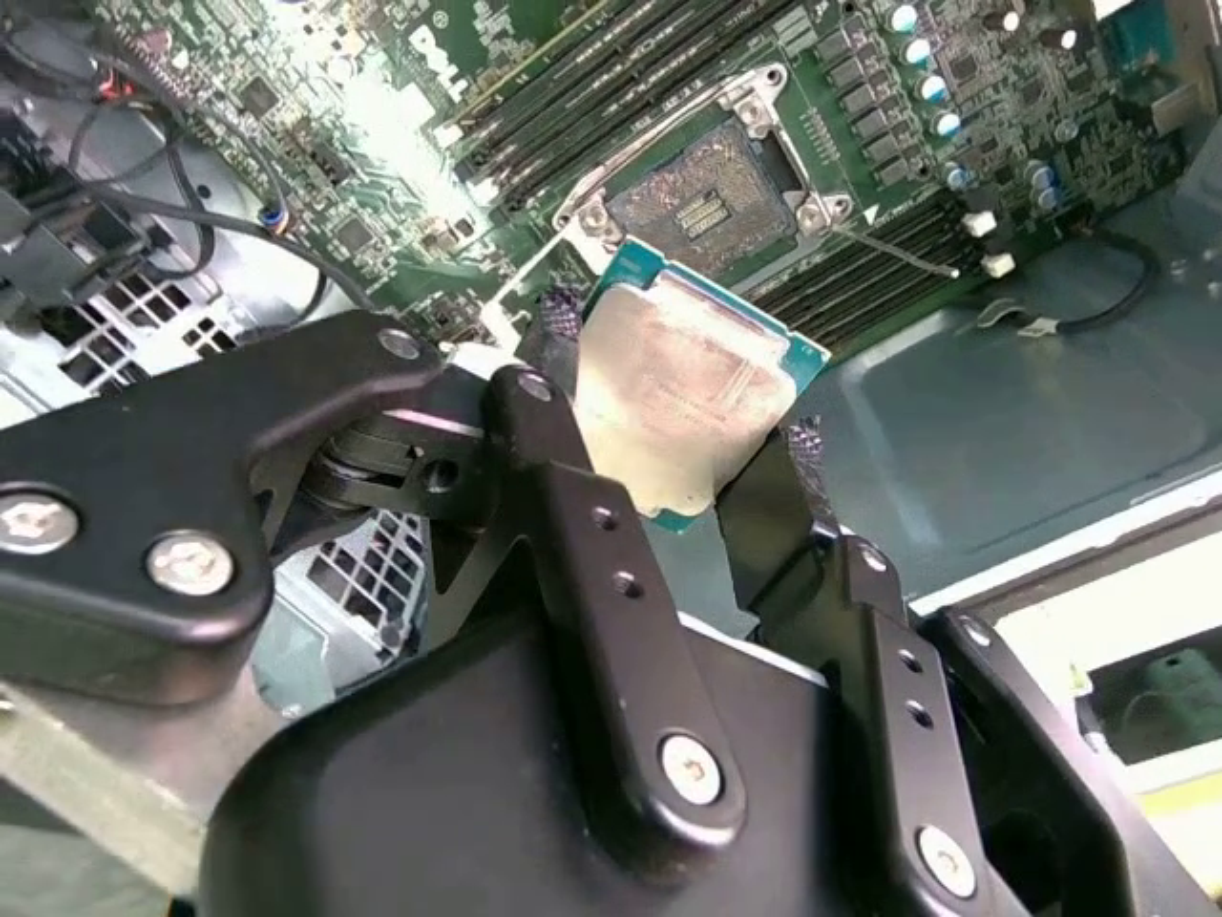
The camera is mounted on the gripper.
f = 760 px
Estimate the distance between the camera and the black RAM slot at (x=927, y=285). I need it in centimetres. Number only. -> 31.1
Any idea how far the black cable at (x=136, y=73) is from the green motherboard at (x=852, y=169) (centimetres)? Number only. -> 26.6
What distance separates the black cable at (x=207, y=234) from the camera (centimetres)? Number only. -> 29.8
